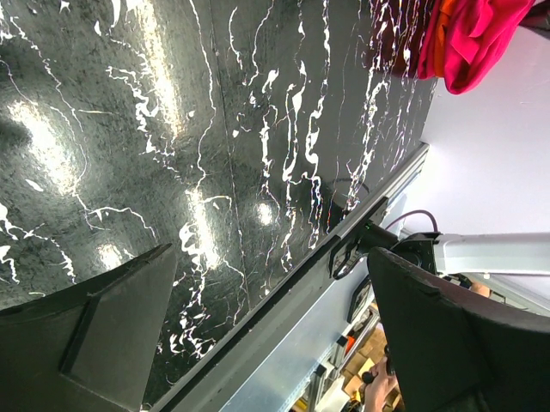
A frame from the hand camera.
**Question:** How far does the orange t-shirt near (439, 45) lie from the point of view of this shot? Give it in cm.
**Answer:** 47.1

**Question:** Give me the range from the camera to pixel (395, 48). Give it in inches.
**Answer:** 16.7

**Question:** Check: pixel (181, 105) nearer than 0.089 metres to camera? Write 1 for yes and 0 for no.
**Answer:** 0

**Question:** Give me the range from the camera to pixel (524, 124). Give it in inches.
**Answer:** 25.3

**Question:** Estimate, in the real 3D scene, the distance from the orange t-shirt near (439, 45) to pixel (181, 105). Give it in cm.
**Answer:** 42.1

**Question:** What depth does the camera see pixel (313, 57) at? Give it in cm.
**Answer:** 30.4

